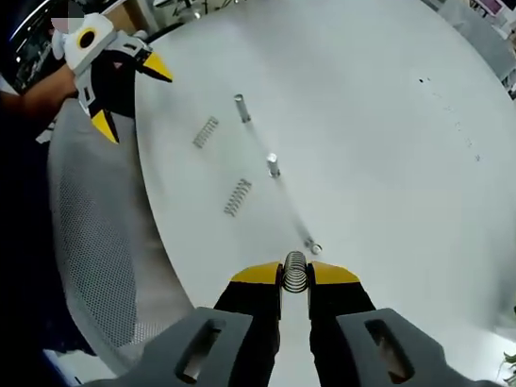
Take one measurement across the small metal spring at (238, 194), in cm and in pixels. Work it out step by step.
Real size ≈ 5.3 cm
Endpoints: (228, 213), (247, 180)
Apparent size = √((247 − 228)² + (213 − 180)²) = 38 px
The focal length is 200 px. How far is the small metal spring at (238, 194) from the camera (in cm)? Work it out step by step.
Distance from the camera = focal length × real size ÷ apparent size = 200 × 5.3 ÷ 38 = 27.9 cm
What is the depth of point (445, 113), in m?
0.317
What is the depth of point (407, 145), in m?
0.292
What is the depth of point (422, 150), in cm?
29.1
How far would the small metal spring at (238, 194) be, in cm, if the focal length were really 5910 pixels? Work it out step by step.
Distance from the camera = focal length × real size ÷ apparent size = 5910 × 5.3 ÷ 38 = 824.3 cm
